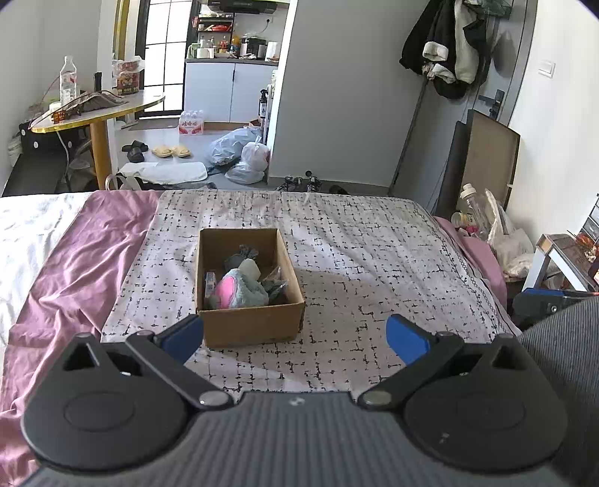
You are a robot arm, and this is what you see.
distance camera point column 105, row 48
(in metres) 1.082
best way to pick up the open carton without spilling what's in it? grip opposite sides, keep it level
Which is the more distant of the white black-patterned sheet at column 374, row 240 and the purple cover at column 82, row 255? white black-patterned sheet
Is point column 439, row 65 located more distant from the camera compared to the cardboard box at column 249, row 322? yes
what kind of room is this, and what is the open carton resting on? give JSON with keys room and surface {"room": "bedroom or studio with a kitchen area behind", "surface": "bed with a patterned sheet"}
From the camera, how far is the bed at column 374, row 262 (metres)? 0.681
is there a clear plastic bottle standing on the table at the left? Yes, a clear bottle is standing on that table.
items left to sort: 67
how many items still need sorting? 67 items
